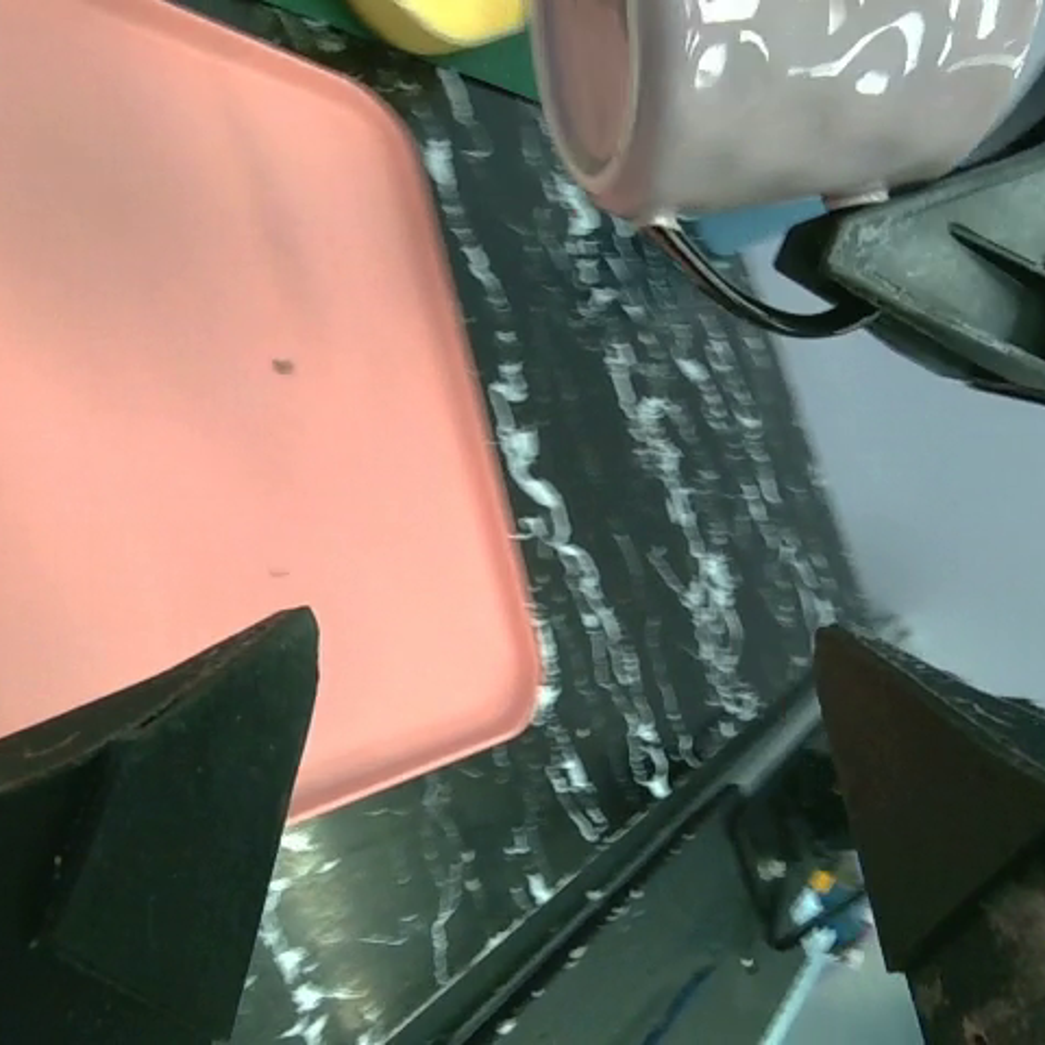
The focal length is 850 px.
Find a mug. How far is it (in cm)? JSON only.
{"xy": [795, 90], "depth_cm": 17.4}
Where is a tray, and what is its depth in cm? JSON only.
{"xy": [166, 416], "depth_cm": 28.7}
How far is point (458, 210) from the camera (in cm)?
45.0
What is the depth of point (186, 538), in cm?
28.1
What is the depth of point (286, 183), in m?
0.356
